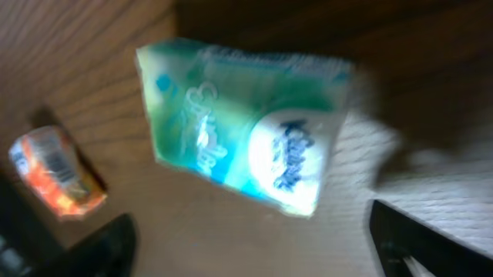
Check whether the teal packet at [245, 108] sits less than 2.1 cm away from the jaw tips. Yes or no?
No
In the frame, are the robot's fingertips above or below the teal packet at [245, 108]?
Below
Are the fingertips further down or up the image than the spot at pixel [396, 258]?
Up
